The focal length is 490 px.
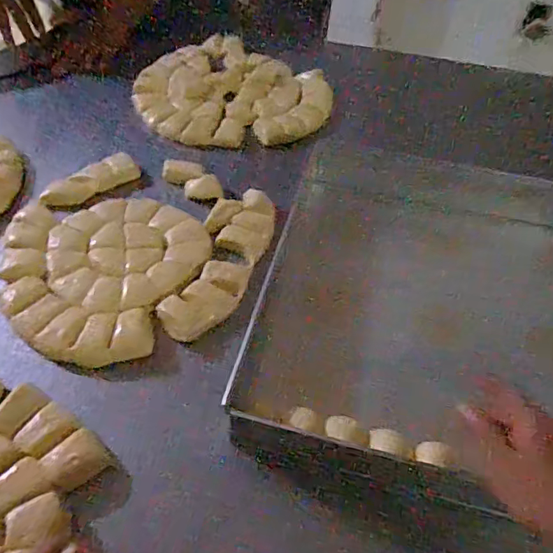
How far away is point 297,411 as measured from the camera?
42.9 centimetres

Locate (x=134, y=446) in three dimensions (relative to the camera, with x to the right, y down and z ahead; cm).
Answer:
(-12.3, 14.7, 42.2)

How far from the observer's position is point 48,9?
33.69 inches

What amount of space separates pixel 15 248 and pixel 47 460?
0.269m

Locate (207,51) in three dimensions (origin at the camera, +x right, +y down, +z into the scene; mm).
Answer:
(-126, -411, 897)

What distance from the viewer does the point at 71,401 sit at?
44.4 cm

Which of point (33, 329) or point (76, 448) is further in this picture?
point (33, 329)

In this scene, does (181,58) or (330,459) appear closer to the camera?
(330,459)

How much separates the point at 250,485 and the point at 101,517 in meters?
0.116

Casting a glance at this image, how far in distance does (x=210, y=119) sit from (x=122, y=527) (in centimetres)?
57.9

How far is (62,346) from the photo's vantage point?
482 millimetres

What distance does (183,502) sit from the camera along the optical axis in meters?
0.389

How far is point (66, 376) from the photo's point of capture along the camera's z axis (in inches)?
18.43

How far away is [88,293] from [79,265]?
41 mm

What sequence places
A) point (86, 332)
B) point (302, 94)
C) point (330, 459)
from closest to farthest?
1. point (330, 459)
2. point (86, 332)
3. point (302, 94)

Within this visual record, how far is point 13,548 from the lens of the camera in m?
0.358

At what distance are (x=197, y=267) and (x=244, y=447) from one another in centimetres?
21.6

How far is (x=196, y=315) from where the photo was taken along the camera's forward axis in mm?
516

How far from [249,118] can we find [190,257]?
31.4cm

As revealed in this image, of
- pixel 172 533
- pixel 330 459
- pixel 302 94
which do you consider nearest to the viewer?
pixel 172 533

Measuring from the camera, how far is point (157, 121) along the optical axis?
0.744 meters

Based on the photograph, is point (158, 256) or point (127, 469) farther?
point (158, 256)

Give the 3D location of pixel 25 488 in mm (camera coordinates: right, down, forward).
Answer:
(-196, 165, 383)
